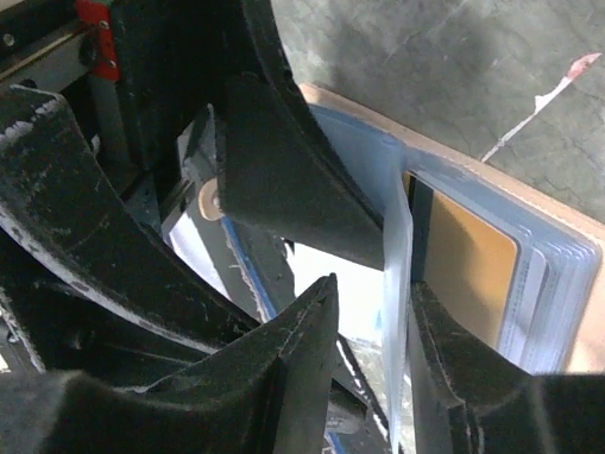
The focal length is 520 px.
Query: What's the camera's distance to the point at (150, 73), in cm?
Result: 14.6
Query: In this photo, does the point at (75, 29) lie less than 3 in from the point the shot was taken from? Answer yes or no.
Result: No.
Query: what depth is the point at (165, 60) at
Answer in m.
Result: 0.151
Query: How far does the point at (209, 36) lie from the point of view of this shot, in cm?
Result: 16.5
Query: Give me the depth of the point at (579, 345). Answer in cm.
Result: 13.7
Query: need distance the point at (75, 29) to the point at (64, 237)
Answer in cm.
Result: 5.7
